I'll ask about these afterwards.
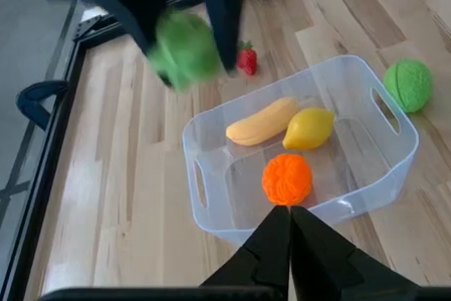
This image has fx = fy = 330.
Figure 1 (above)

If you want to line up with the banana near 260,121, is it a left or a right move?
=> Left
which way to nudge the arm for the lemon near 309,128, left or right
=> Right
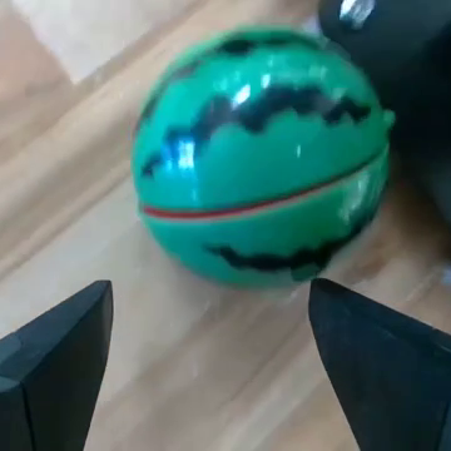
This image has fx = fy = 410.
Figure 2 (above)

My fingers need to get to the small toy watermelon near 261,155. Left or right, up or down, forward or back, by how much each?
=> 0.8cm to the right / 3.9cm up / 0.8cm back
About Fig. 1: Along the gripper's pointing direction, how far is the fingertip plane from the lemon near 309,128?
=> 25.4cm
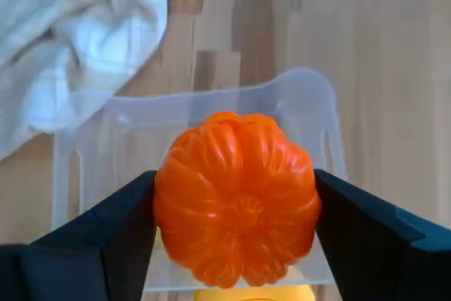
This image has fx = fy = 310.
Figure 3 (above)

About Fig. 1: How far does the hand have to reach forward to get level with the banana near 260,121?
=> 27.8cm
